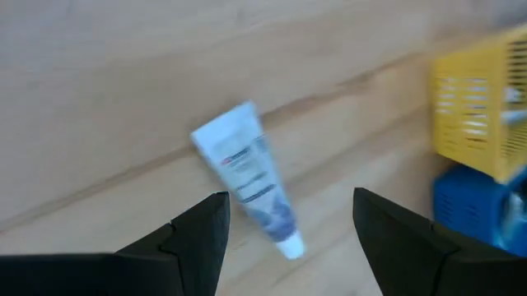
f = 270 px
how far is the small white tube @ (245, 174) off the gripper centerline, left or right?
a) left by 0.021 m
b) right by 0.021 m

a

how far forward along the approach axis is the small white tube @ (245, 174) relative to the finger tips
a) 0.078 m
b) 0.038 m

b

